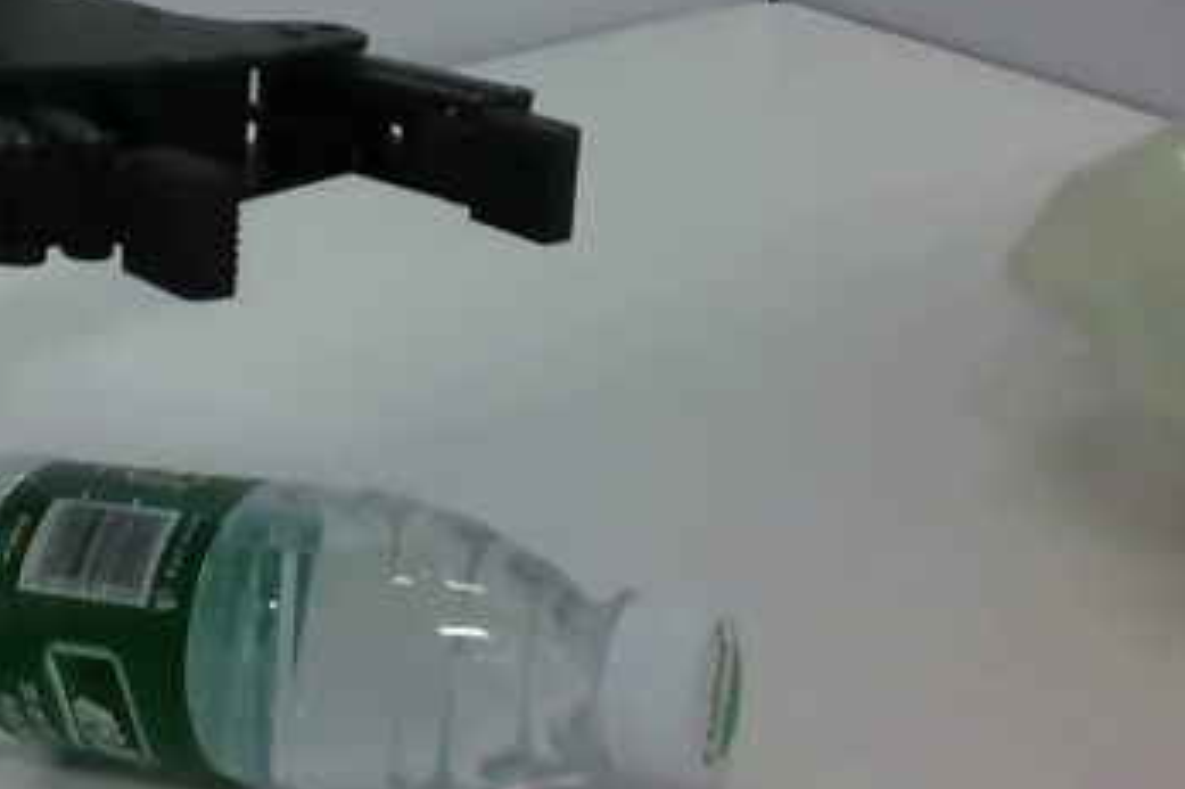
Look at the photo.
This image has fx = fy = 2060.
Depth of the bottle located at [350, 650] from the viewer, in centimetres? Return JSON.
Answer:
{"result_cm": 39.6}
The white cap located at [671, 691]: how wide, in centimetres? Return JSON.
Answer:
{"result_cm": 2.6}
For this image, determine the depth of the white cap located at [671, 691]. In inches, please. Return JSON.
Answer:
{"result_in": 14.5}
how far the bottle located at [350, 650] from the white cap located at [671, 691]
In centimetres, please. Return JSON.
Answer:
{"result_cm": 6.4}
